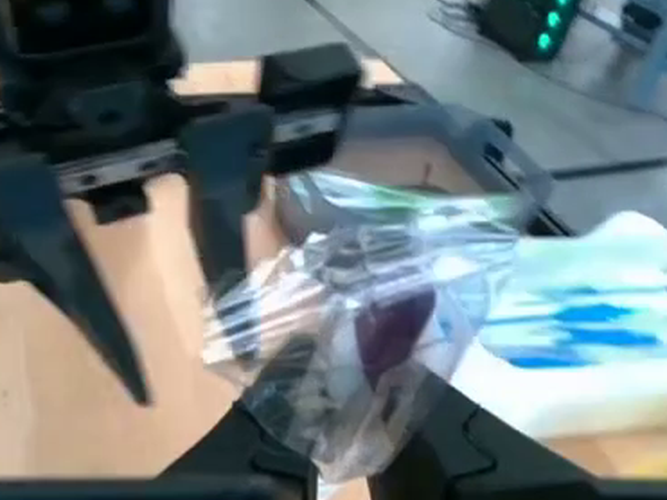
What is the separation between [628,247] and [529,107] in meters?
2.65

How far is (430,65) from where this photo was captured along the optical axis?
3.06 metres

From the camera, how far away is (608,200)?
232.9 cm

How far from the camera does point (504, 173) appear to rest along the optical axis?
0.51 m

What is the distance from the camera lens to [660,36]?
3.01 metres

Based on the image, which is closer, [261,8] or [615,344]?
[615,344]

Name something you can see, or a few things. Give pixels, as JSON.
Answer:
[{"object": "wrapped toothbrush", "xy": [365, 308]}]

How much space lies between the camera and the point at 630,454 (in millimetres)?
380

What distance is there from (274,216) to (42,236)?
336mm

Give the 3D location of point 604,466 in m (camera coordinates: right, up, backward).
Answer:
(0.167, -0.134, -0.369)

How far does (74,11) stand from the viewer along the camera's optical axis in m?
0.17

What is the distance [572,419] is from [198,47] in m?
2.67

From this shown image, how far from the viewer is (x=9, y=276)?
0.592ft

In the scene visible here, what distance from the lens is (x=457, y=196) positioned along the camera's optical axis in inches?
19.80

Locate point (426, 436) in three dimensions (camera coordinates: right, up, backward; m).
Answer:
(0.011, -0.022, -0.071)

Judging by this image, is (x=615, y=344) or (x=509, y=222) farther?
(x=509, y=222)

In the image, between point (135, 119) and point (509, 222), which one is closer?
point (135, 119)

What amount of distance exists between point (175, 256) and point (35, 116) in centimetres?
26.5
